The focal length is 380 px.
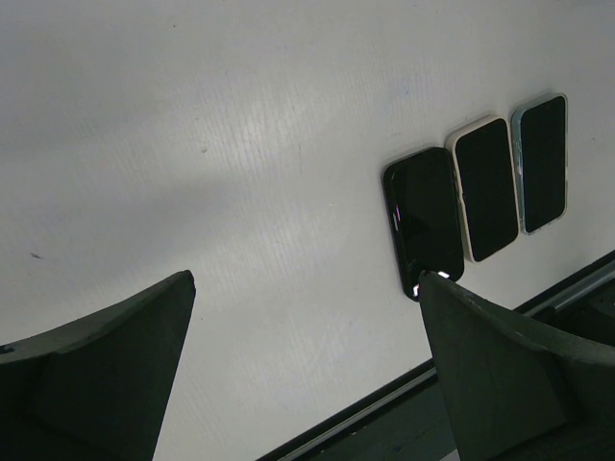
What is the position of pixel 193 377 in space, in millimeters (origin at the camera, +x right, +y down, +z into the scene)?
(-101, 123, 326)

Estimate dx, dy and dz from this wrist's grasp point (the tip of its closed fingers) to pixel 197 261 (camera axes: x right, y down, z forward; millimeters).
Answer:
(-88, 3, 150)

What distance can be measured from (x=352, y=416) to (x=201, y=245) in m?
0.27

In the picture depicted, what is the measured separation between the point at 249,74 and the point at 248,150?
0.06 meters

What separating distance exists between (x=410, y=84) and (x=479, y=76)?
0.08 meters

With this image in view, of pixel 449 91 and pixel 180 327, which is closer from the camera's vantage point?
pixel 180 327

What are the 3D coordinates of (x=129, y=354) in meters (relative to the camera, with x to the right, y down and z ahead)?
(-0.047, 0.031, 0.097)

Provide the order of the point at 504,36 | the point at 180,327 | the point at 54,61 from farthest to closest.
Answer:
the point at 504,36 → the point at 54,61 → the point at 180,327

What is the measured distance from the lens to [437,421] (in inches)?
18.84

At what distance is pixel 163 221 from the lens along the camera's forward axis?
281 mm

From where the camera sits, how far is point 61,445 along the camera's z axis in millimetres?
73

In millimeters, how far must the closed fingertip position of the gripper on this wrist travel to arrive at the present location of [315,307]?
215

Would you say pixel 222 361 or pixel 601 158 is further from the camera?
pixel 601 158

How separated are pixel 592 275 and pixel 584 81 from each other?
27.4cm

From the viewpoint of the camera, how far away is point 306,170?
0.32 m

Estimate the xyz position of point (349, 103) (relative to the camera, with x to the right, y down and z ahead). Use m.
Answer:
(0.033, -0.112, 0.315)

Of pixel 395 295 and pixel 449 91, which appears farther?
pixel 395 295

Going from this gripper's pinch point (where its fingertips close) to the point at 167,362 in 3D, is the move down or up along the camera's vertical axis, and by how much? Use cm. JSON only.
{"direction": "down", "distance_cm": 2.4}

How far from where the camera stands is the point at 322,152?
31.8cm

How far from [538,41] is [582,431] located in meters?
0.43

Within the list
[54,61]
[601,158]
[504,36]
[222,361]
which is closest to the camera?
[54,61]

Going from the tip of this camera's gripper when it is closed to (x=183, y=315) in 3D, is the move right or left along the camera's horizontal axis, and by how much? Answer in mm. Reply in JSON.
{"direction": "left", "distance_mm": 45}

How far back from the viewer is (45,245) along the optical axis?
254mm

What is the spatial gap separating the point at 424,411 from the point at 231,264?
0.32 meters

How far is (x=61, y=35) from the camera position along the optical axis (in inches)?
8.93

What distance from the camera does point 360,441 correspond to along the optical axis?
431mm

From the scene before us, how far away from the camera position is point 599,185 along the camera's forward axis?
488mm
